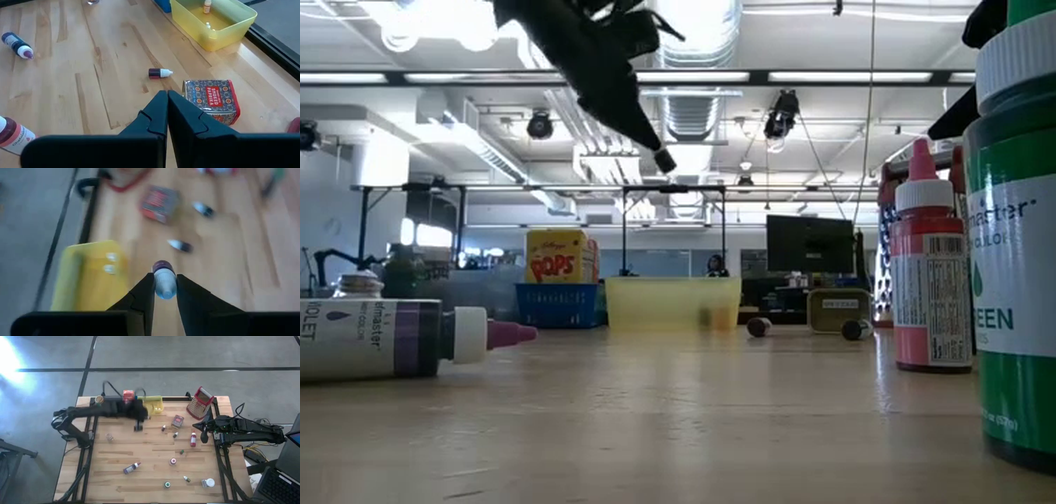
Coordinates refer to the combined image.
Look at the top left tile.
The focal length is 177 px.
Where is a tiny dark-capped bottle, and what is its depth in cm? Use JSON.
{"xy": [160, 73], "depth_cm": 35.2}
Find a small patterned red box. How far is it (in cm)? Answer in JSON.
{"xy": [211, 100], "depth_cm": 27.3}
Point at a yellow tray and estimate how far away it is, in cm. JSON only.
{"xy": [214, 14], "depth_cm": 48.9}
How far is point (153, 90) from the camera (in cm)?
34.5
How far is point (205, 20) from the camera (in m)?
0.478
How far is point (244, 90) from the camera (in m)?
0.334
